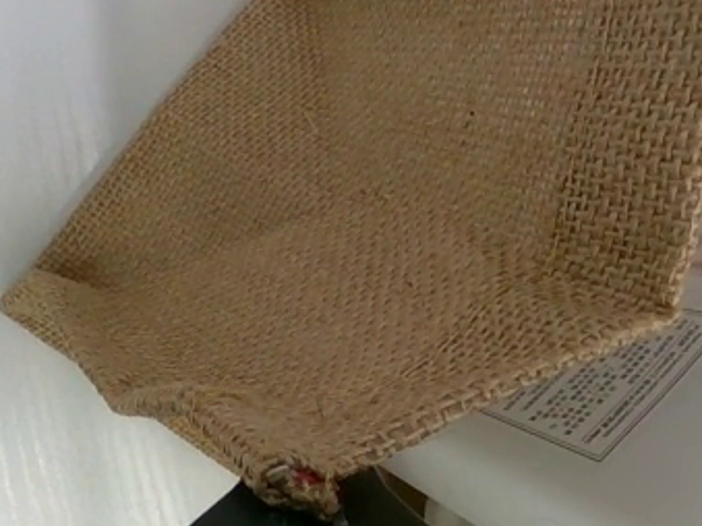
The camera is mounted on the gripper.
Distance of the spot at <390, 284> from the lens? 14.4 centimetres
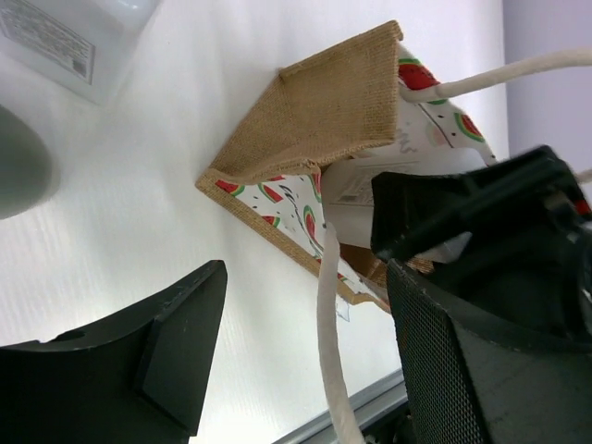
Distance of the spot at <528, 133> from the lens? 55.0 centimetres
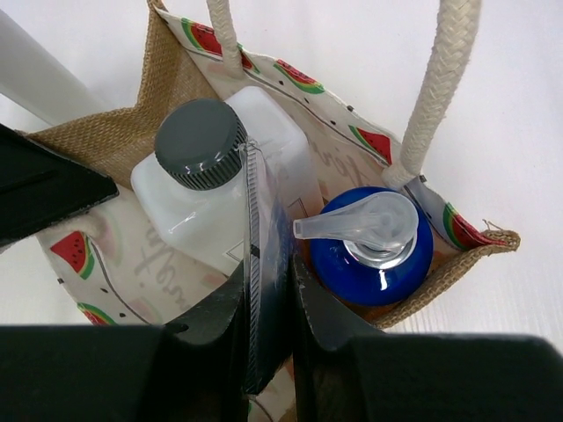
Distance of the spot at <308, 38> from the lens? 35.0 centimetres
